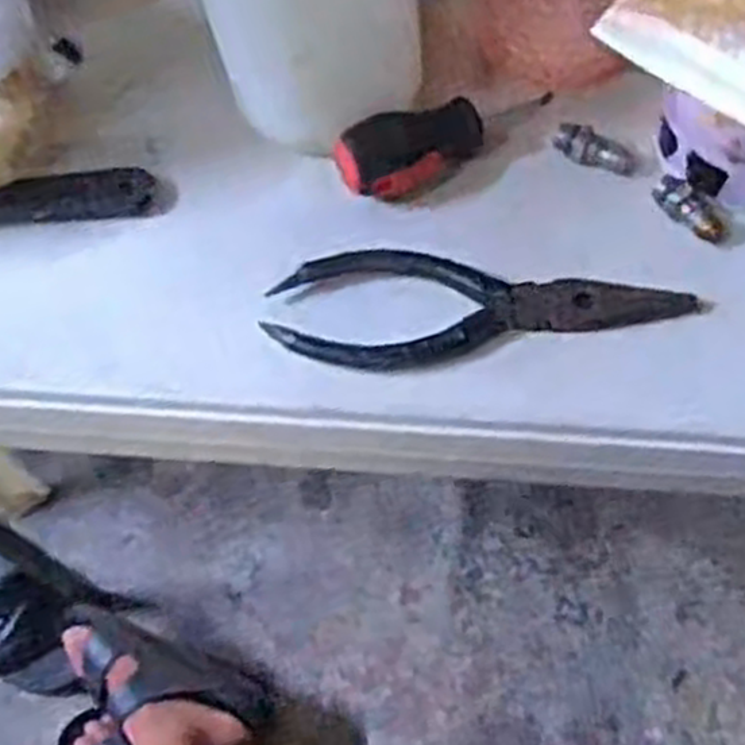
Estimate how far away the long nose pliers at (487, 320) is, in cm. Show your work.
Opposite edges: (265, 295), (695, 295)
Physical span across the view ≈ 17.4 cm
Span in the image = 695 - 265 = 430 px
Focal length ≈ 1050 px
Depth = focal length * physical span / span in the image = 1050 * 17.4 / 430 = 42.5 cm
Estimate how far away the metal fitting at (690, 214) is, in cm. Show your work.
Opposite edges: (655, 185), (728, 235)
Physical span across the view ≈ 3.7 cm
Span in the image = sqrt((728 - 655)^2 + (235 - 185)^2) = 88 px
Depth = focal length * physical span / span in the image = 1050 * 3.7 / 88 = 44.1 cm
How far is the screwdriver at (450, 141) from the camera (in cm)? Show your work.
Opposite edges: (334, 146), (552, 100)
Physical span across the view ≈ 9.3 cm
Span in the image = sqrt((552 - 334)^2 + (146 - 100)^2) = 223 px
Depth = focal length * physical span / span in the image = 1050 * 9.3 / 223 = 43.8 cm
